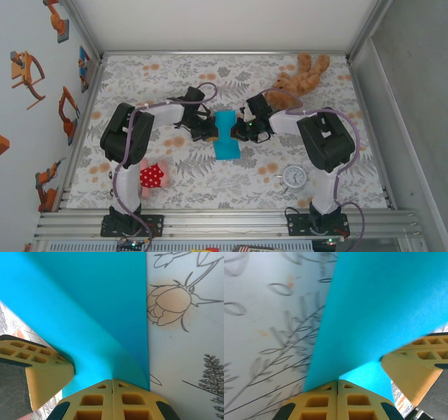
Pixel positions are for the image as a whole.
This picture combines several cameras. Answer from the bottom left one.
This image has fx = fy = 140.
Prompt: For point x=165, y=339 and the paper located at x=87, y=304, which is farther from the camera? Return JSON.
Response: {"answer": "paper located at x=87, y=304"}

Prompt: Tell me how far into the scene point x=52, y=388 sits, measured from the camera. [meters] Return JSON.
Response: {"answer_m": 0.106}

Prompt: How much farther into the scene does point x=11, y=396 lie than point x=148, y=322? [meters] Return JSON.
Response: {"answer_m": 0.028}

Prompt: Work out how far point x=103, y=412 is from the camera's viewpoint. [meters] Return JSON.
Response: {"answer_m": 0.057}

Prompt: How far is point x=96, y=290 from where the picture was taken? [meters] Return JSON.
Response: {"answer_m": 0.079}

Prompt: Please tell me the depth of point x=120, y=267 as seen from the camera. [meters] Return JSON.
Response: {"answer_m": 0.065}

